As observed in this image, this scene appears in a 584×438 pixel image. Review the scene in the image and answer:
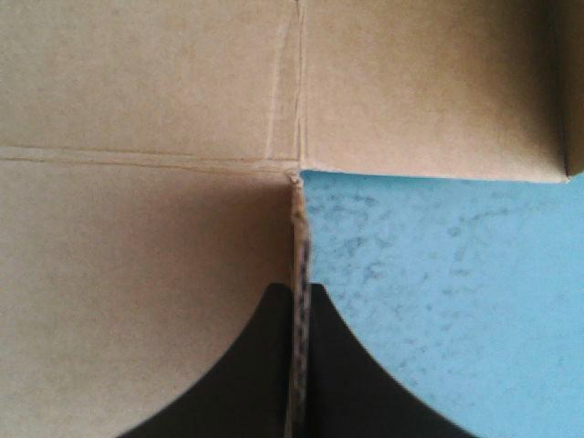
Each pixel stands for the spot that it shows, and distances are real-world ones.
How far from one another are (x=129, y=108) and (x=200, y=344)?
0.090m

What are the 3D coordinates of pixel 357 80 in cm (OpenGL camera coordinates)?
(2.6, 4.5, -17.5)

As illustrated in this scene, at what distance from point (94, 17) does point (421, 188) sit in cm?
14.2

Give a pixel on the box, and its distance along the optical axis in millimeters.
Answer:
[146, 109], 164 millimeters

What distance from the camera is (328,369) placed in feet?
0.260

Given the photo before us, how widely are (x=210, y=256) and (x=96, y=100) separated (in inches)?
2.71

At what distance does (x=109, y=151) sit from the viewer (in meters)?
0.162

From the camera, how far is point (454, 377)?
0.203 meters

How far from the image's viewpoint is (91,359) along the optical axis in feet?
0.533

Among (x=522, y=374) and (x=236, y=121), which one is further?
(x=522, y=374)

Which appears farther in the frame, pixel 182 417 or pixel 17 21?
pixel 17 21

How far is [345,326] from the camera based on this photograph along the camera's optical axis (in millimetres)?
96

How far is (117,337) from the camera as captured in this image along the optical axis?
163 millimetres

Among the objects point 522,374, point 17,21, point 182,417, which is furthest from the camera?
point 522,374

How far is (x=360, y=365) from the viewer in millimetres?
80

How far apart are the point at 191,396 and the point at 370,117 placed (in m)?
0.131

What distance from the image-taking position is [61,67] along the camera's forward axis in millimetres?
159

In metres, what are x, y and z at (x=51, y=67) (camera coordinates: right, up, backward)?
(-0.083, 0.045, -0.159)
